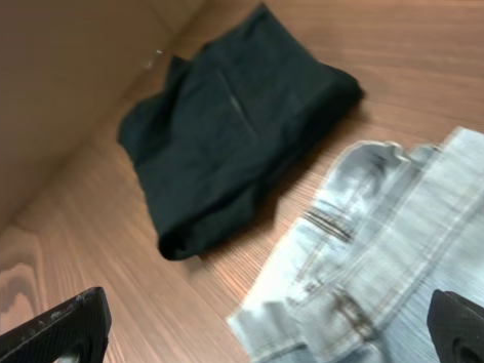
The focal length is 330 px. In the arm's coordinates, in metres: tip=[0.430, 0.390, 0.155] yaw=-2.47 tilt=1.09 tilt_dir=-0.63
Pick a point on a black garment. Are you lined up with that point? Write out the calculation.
Black garment: pixel (253, 101)
Where the gripper would land if lowered straight down: (366, 353)
Error right in the image ~ -0.096 m
Error up in the image ~ 0.262 m
Image right, in the arm's axes = (cos(yaw), sin(yaw)) = (cos(-2.47), sin(-2.47)) = (-0.783, -0.622)
Image up, in the arm's axes = (-sin(yaw), cos(yaw)) = (0.622, -0.783)
Move = error right * image right + error up * image up = -0.096 * (-0.783, -0.622) + 0.262 * (0.622, -0.783) = (0.238, -0.145) m
Goal = tip + move = (0.430, 0.390) + (0.238, -0.145) = (0.668, 0.245) m
Distance to move = sqrt(0.238**2 + (-0.145)**2) = 0.279 m
Lined up (within 0.02 m)? 0.279 >= 0.02, so no
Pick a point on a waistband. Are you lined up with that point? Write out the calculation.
Waistband: pixel (322, 311)
Where the gripper would land if lowered straight down: (366, 353)
Error right in the image ~ -0.021 m
Error up in the image ~ 0.023 m
Image right, in the arm's axes = (cos(yaw), sin(yaw)) = (cos(-2.47), sin(-2.47)) = (-0.783, -0.622)
Image up, in the arm's axes = (-sin(yaw), cos(yaw)) = (0.622, -0.783)
Move = error right * image right + error up * image up = -0.021 * (-0.783, -0.622) + 0.023 * (0.622, -0.783) = (0.031, -0.005) m
Goal = tip + move = (0.430, 0.390) + (0.031, -0.005) = (0.461, 0.385) m
Distance to move = sqrt(0.031**2 + (-0.005)**2) = 0.031 m
Lined up (within 0.02 m)? 0.031 >= 0.02, so no
